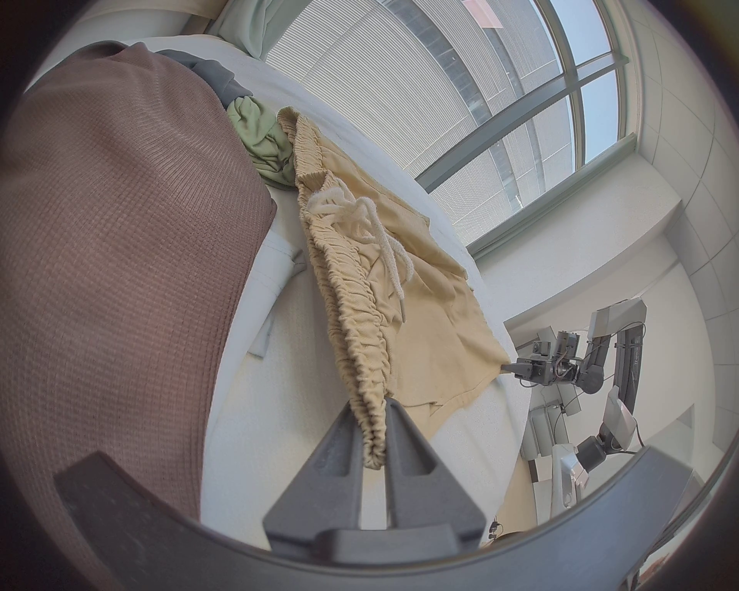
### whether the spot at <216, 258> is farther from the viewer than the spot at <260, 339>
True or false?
False

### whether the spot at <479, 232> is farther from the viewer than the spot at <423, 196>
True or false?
True

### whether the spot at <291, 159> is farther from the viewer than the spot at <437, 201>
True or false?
False

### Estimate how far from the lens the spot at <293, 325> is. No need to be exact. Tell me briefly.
Somewhere near 12 centimetres.

